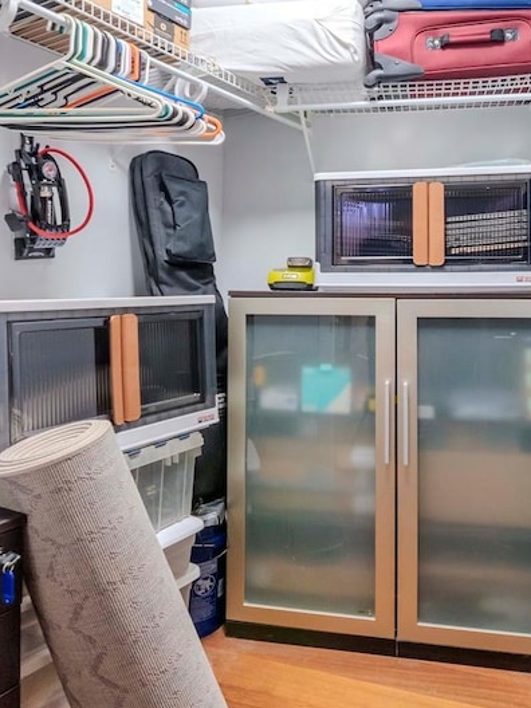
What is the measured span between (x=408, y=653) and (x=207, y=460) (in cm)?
88

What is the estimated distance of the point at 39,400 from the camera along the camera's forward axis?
1.53 metres

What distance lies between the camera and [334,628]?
218cm

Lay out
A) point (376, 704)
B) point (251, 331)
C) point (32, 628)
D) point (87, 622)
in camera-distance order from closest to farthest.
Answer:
point (87, 622) < point (32, 628) < point (376, 704) < point (251, 331)

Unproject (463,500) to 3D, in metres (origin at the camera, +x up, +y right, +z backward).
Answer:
(-0.46, 0.63, -2.11)

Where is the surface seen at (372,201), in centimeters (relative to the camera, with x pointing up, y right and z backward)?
(51, 36, -212)

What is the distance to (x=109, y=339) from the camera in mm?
1661

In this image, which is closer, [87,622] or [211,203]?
[87,622]

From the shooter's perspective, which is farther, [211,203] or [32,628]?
[211,203]

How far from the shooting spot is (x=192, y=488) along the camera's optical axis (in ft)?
6.91

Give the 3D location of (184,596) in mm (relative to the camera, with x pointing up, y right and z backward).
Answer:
(-704, -235, -2026)

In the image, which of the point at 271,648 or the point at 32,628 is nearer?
the point at 32,628

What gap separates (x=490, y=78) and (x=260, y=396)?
1307mm

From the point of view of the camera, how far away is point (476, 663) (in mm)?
2070

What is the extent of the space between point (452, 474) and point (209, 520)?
80 cm

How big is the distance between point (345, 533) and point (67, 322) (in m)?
1.19

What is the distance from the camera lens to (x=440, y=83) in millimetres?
2075

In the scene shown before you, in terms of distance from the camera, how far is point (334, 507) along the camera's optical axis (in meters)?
2.22

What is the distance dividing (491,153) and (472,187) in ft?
1.47

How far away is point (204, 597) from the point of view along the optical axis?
224cm

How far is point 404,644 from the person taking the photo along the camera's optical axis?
2.12m

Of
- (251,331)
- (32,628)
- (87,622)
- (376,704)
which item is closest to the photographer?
(87,622)

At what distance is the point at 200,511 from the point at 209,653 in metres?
0.42
